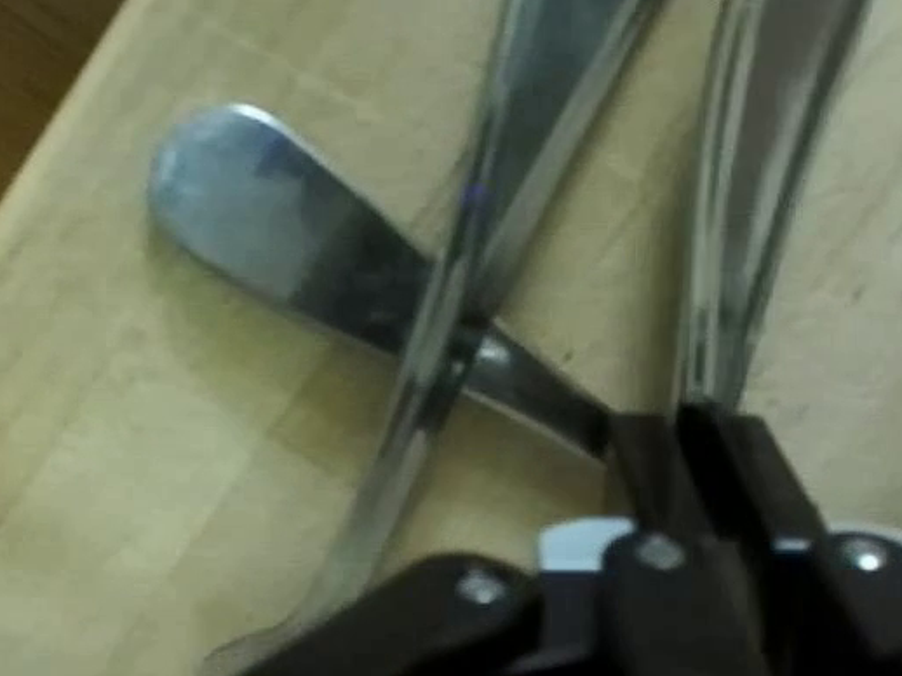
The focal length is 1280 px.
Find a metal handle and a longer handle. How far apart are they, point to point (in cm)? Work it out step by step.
Metal handle: at (770, 101), depth ≈ 15.9 cm
Longer handle: at (572, 28), depth ≈ 15.5 cm
Difference across the image ≈ 2.6 cm
Depth difference = 15.9 - 15.5 = 0.4 cm
Straight-line distance = sqrt(difference across the image^2 + depth difference^2) = sqrt(2.6^2 + 0.4^2) = 2.6 cm
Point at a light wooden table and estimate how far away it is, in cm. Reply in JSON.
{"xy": [23, 570], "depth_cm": 17.8}
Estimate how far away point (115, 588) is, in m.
0.180
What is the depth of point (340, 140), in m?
0.163
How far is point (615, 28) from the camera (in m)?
0.156
